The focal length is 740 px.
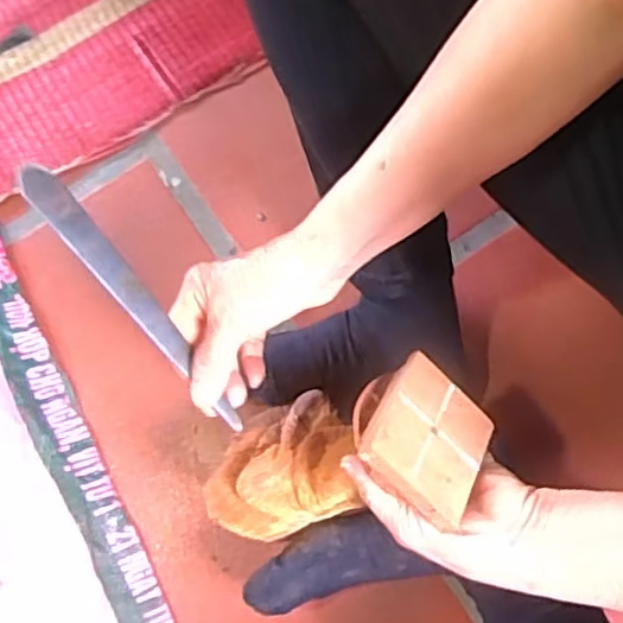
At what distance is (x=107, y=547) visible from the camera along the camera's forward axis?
574mm

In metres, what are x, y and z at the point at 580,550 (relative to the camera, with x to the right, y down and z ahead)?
(0.140, 0.124, 0.376)

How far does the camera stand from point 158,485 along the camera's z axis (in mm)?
596

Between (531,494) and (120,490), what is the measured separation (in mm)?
330

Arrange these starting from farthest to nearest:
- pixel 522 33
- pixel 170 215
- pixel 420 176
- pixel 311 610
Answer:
1. pixel 170 215
2. pixel 311 610
3. pixel 420 176
4. pixel 522 33

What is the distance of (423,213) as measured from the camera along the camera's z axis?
1.382 ft

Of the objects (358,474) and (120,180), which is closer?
(358,474)

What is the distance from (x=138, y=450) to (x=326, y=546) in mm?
188

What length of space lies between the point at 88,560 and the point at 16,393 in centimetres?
14.4

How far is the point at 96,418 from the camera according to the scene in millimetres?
611

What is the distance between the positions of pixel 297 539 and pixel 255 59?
43.3cm

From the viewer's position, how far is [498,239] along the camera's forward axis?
626 millimetres

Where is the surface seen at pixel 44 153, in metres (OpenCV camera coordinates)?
(-0.241, -0.143, 0.680)

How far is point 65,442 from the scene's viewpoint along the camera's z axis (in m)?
0.595

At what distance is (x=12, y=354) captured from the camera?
2.005 ft

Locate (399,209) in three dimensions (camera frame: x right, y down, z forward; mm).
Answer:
(50, -58, 414)

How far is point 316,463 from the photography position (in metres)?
0.496

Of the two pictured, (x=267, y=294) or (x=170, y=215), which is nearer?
(x=267, y=294)

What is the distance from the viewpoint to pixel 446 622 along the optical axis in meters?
0.535

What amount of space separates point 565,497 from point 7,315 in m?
0.464

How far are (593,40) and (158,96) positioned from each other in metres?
0.442

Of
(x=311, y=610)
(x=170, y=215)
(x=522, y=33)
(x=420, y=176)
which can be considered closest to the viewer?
(x=522, y=33)
